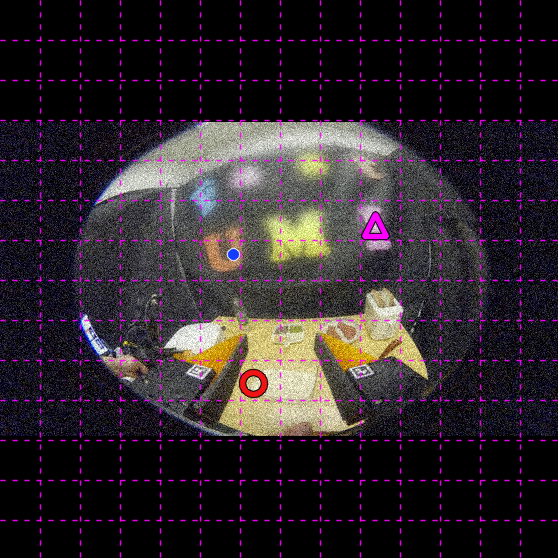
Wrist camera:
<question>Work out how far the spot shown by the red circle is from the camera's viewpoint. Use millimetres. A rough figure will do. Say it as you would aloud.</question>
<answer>three hundred thirty-seven millimetres</answer>
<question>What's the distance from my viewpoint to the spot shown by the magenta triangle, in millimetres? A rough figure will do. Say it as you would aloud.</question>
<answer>six hundred seven millimetres</answer>
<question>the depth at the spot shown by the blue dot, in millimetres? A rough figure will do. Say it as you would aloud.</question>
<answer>eight hundred twenty-two millimetres</answer>
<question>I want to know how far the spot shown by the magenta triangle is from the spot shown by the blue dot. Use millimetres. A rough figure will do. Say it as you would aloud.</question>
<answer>eight hundred seventy-two millimetres</answer>
